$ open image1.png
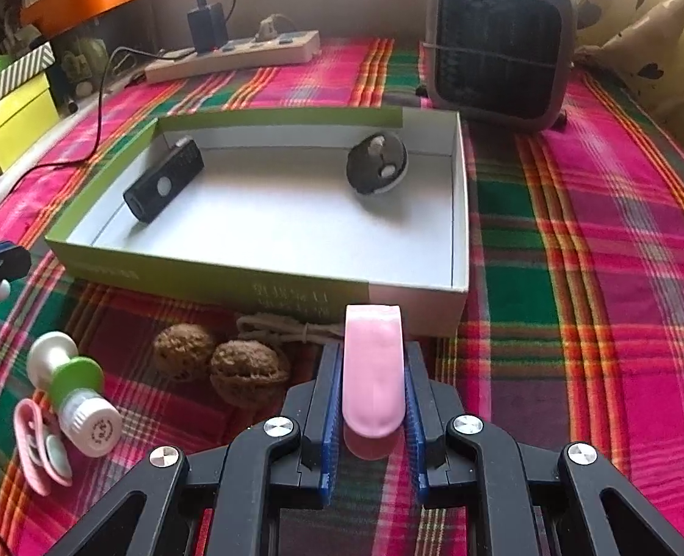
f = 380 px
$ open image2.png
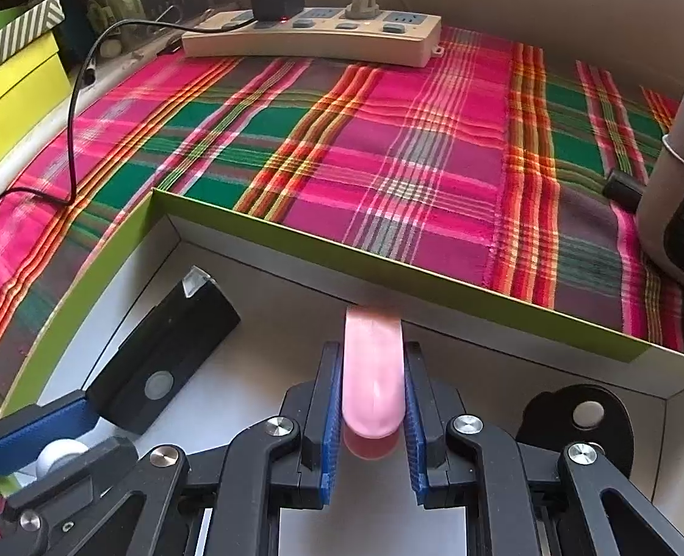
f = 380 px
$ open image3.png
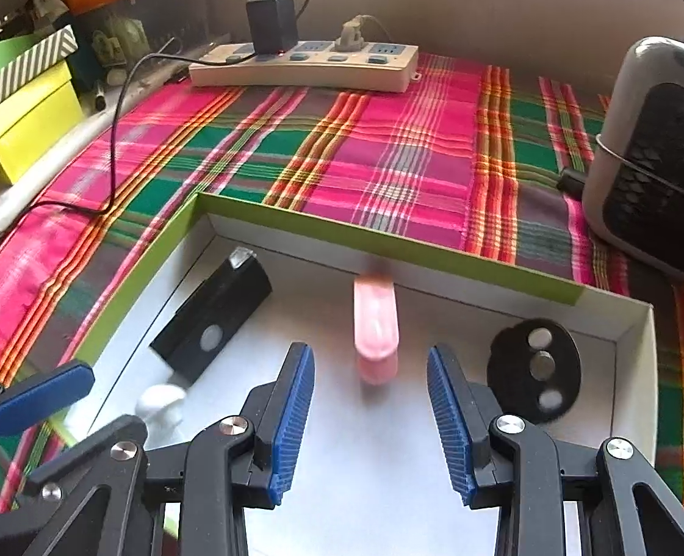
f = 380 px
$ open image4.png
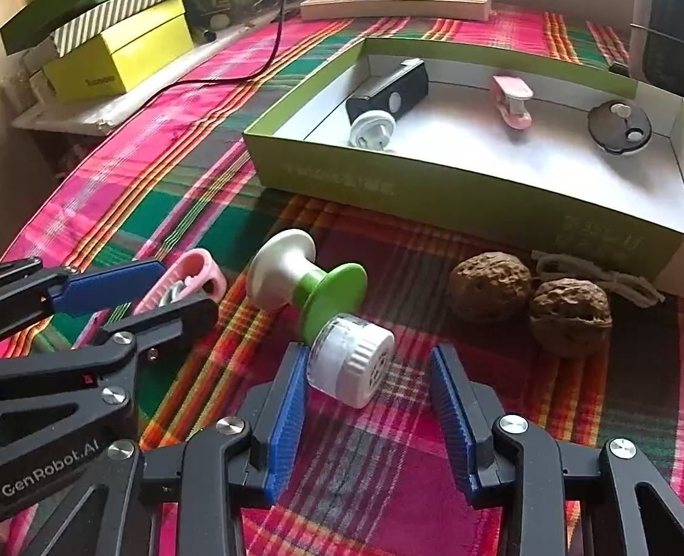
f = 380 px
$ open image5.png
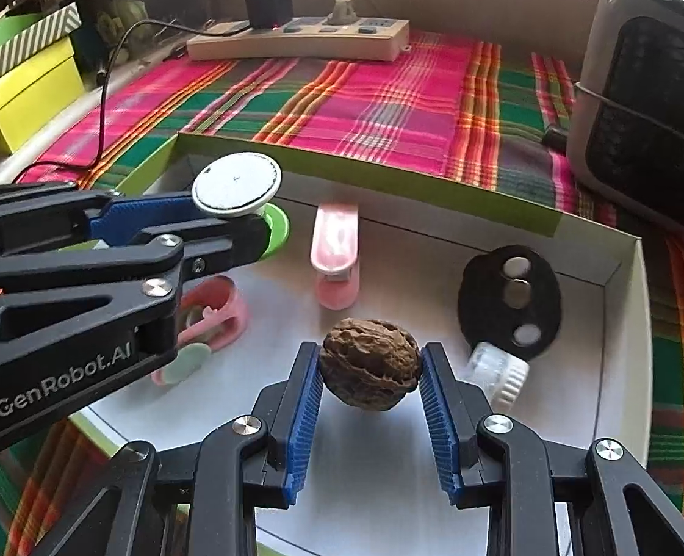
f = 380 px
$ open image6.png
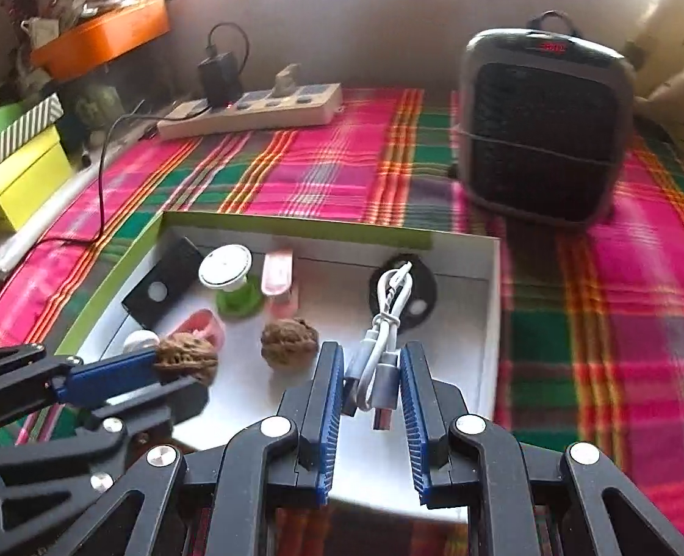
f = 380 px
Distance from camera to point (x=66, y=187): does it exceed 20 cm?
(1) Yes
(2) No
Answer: 1
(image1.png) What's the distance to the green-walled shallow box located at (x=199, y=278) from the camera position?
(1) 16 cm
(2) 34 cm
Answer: 1
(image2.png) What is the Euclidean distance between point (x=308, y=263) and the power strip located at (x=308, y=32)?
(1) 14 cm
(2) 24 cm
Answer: 2
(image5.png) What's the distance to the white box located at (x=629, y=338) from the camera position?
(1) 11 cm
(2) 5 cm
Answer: 1
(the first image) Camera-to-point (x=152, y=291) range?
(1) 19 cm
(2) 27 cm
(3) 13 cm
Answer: 1
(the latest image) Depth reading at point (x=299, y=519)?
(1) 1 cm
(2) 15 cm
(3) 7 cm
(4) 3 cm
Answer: 2
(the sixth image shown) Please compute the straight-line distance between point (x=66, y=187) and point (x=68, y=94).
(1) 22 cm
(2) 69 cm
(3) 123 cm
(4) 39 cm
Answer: 1
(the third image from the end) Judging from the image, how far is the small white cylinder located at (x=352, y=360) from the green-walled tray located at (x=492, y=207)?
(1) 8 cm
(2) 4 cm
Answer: 1
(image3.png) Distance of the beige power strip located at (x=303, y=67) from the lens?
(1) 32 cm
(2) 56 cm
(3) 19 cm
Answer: 1
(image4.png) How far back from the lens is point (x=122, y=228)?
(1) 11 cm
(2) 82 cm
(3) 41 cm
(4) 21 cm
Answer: 4
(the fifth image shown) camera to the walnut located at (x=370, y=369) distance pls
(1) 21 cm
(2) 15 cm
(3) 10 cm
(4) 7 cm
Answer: 3
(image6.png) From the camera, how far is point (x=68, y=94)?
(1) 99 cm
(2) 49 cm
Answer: 2
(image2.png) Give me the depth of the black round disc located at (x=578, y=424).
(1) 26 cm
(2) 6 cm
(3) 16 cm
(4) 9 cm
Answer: 4
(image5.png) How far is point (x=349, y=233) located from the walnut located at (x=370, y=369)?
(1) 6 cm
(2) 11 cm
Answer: 1
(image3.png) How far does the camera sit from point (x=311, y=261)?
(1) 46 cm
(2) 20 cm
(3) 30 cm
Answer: 2
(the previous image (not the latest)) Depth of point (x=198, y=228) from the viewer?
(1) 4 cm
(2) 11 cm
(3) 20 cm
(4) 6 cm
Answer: 2
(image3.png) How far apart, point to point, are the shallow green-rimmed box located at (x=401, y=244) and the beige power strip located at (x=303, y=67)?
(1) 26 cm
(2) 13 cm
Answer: 1
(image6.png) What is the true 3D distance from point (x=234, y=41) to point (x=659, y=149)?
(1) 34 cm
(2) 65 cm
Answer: 2
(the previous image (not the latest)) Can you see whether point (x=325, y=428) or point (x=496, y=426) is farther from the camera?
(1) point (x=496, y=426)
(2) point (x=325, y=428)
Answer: 2
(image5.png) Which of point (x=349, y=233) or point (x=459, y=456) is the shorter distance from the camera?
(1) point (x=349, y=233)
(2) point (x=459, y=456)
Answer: 2
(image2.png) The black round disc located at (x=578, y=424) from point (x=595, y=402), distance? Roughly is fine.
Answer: 1 cm
